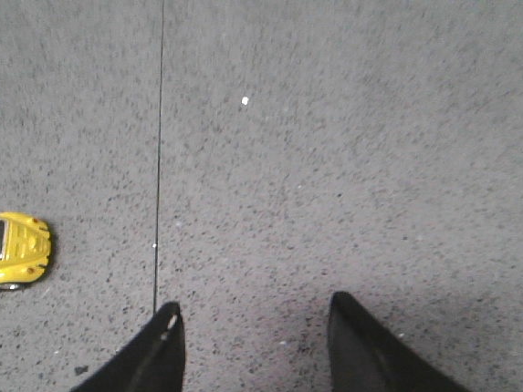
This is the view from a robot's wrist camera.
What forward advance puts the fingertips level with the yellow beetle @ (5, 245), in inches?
5.4 inches
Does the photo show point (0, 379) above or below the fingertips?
below
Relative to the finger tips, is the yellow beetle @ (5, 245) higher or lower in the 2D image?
higher
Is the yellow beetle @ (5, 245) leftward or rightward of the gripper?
left
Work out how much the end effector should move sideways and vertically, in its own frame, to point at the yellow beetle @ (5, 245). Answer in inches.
5.7 inches to the left, 1.6 inches down
